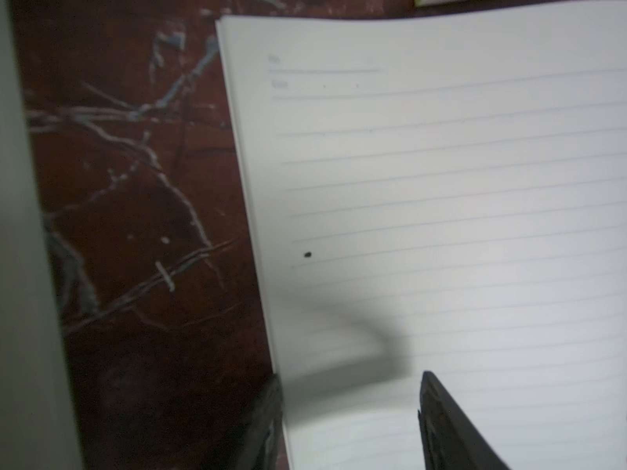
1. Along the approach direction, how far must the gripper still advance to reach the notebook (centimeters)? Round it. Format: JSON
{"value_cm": 3}
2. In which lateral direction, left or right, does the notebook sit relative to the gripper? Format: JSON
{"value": "right"}
